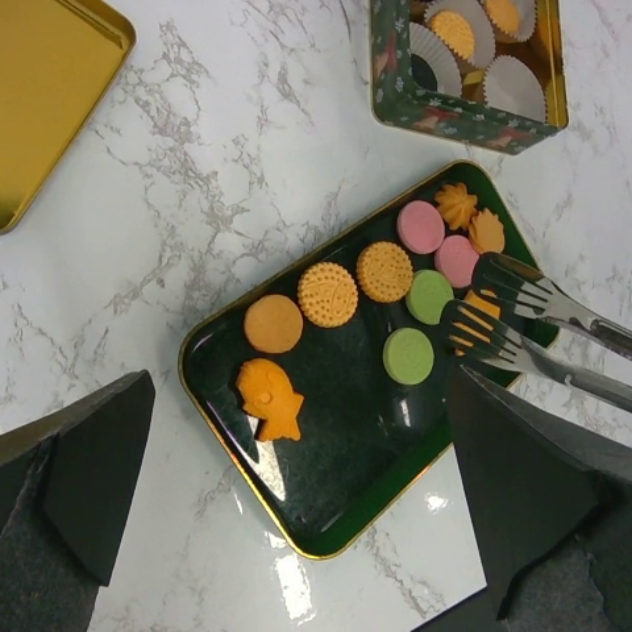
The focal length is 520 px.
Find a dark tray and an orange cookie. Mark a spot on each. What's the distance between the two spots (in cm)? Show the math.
Dark tray: pixel (371, 431), depth ≈ 39.0 cm
Orange cookie: pixel (328, 295), depth ≈ 37.6 cm
Difference in the image plane ≈ 10.7 cm
Depth difference = 39.0 − 37.6 = 1.4 cm
Distance = √(difference in the image plane² + depth difference²) = √(10.7² + 1.4²) = 10.8 cm
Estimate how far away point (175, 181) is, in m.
0.357
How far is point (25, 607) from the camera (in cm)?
8.1
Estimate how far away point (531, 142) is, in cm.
46.6
